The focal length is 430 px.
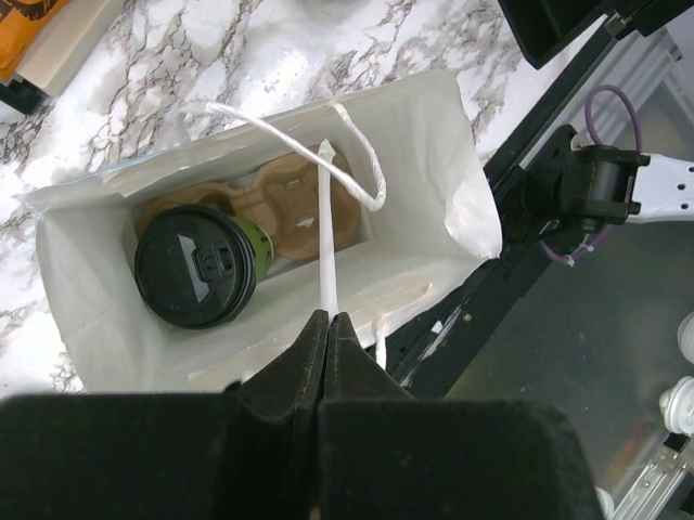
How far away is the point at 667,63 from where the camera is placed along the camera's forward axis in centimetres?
59.4

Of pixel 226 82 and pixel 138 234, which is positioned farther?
pixel 226 82

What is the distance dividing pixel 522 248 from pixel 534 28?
404 millimetres

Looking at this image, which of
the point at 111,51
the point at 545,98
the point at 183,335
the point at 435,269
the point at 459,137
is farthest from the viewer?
the point at 545,98

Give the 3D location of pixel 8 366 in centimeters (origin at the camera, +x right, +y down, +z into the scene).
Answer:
(-33.3, 9.9, 40.9)

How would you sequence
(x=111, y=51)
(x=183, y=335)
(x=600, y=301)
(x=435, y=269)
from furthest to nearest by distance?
(x=600, y=301) > (x=111, y=51) > (x=183, y=335) > (x=435, y=269)

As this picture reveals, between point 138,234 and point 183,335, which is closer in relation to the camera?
point 183,335

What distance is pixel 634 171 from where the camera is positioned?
406 millimetres

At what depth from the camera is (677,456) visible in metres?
0.67

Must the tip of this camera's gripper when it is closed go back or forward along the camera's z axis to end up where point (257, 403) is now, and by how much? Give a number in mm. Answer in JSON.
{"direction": "back", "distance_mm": 77}

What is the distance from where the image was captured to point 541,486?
1.16 inches

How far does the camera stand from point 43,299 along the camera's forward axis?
0.41m

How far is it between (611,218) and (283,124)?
0.35 m

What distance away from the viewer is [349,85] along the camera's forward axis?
474 mm

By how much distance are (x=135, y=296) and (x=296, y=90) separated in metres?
0.29

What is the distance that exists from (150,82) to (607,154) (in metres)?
0.46

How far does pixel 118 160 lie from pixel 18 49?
0.365 ft

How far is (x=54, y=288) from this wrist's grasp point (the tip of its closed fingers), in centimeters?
13.2

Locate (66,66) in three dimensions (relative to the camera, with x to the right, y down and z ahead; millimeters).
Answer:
(-255, -179, 377)

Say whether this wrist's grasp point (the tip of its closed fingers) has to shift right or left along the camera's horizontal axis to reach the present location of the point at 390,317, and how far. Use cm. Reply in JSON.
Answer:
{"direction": "right", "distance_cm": 2.9}

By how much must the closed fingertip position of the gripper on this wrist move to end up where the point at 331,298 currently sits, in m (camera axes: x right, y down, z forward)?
(-0.001, -0.006, 0.019)

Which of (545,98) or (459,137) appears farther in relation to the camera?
(545,98)

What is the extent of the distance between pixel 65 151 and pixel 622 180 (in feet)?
1.78

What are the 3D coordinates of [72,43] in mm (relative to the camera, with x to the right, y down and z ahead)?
(-245, -196, 371)

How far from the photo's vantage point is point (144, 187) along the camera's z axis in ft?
0.78

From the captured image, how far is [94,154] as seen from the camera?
16.15 inches

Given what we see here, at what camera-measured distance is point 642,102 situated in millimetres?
591
